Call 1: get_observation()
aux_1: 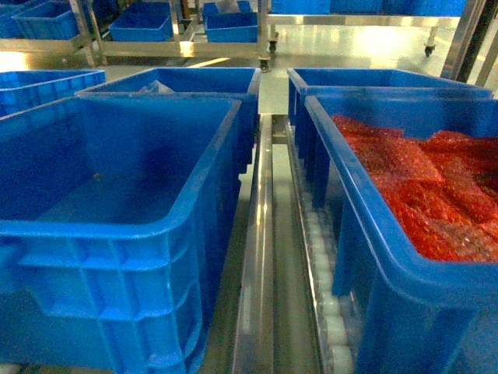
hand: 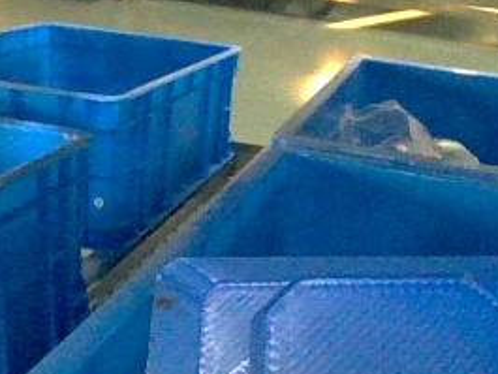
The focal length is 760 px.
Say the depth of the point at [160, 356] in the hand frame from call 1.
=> approx. 72 millimeters
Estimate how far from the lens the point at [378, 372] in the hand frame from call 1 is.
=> approx. 66 millimeters
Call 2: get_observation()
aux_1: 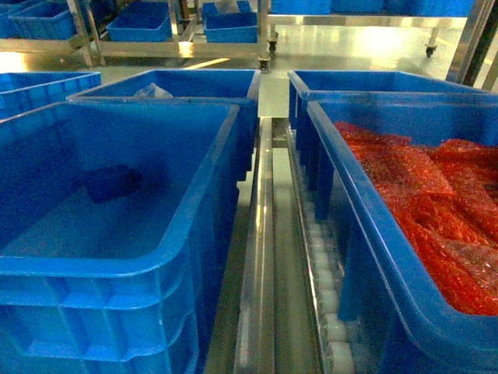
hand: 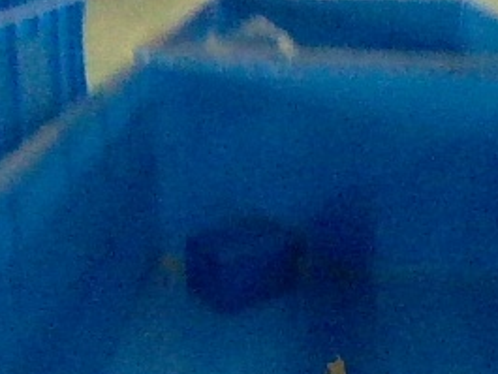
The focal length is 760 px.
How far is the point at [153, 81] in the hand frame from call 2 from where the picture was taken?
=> approx. 558 millimeters
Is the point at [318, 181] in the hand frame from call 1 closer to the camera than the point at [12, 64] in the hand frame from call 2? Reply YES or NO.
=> YES
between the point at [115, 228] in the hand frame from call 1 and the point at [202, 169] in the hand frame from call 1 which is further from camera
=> the point at [202, 169] in the hand frame from call 1
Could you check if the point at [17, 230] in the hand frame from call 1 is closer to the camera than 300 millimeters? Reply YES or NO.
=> NO
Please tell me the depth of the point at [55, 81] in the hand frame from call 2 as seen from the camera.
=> approx. 910 millimeters
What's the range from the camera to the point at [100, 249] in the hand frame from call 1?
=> approx. 769 millimeters
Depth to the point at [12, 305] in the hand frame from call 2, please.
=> approx. 310 millimeters
